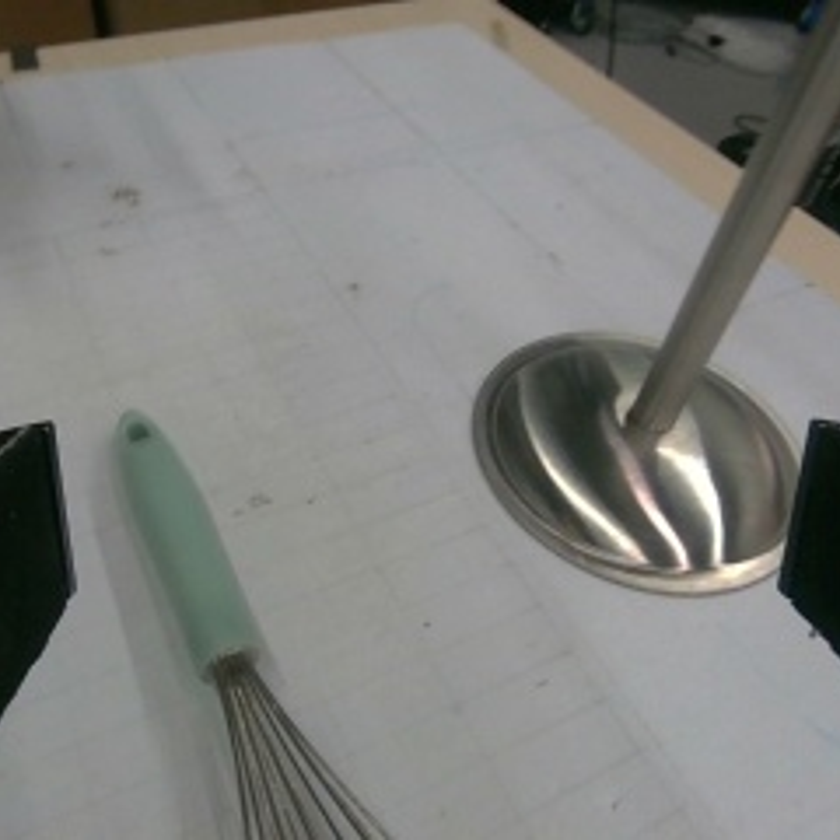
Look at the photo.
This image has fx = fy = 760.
what's the camera-frame offset from the whisk at pixel <299, 803> to the mint-green handle at pixel <169, 512> (left/right, up/down, forward/back)? Measure in cm. Use signs: + is right and down and forward.
(-5.0, -8.5, +4.3)

Is the mint-green handle narrow enough to go between the gripper's fingers at their full opening of 1.3 centimeters?
no

